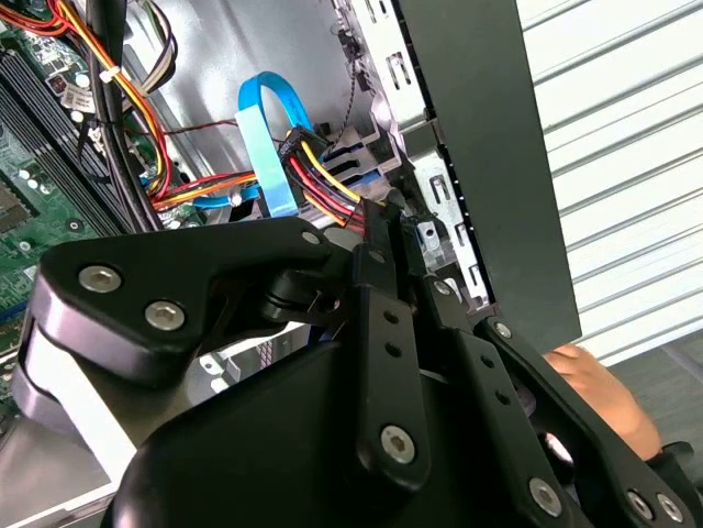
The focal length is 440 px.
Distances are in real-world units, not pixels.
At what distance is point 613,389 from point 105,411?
47.4 cm

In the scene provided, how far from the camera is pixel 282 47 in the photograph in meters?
0.289

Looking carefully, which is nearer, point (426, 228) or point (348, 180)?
point (426, 228)

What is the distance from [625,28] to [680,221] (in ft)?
0.641

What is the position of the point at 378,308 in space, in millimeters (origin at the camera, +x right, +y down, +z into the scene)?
(6, 10, 94)

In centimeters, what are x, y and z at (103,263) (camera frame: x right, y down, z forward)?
(-4.2, 0.0, 7.4)

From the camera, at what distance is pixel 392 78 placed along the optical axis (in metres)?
0.148

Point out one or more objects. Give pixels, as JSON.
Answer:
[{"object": "blue flat cable", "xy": [265, 157]}]

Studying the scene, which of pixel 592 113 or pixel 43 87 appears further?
pixel 592 113

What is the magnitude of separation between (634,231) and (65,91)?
46.4 cm

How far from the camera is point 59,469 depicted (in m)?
0.271

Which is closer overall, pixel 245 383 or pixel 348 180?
pixel 245 383

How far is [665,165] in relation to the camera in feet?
1.221

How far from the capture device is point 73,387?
6.9cm

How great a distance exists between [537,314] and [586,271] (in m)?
0.259

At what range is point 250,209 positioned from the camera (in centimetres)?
25.5

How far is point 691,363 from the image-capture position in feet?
4.078

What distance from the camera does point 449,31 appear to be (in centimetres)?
13.9
